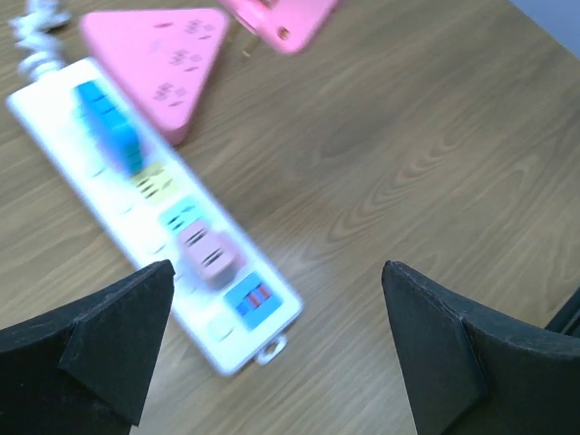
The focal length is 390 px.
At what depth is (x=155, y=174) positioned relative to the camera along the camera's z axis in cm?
31.7

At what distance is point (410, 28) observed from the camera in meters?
0.465

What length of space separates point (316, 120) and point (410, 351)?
0.311 m

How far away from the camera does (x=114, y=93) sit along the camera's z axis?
1.119 ft

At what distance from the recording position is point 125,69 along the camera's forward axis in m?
0.341

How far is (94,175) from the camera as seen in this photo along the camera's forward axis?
31.0 cm

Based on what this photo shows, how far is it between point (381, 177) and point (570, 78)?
0.978 feet

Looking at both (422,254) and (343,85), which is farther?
(343,85)

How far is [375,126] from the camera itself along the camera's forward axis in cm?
40.1

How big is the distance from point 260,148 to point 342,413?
244 mm

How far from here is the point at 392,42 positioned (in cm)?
45.2

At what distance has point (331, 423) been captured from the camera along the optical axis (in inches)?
11.48

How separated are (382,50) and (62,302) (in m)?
0.413

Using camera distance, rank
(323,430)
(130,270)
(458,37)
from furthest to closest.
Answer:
(458,37), (130,270), (323,430)

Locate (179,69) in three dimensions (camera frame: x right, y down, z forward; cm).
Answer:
(-10.3, -13.7, 35.8)

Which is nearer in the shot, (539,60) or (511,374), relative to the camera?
(511,374)

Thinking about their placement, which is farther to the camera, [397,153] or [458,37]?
[458,37]

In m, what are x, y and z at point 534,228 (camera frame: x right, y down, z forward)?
(0.245, 0.011, 0.379)

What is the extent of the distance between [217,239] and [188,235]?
19 mm

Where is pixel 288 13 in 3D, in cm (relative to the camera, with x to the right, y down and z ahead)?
(-0.1, -10.5, 19.8)

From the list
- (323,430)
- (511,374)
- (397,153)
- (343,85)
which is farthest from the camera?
(343,85)

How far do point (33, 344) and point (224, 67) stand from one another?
380 mm

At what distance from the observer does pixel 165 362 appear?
0.961 feet
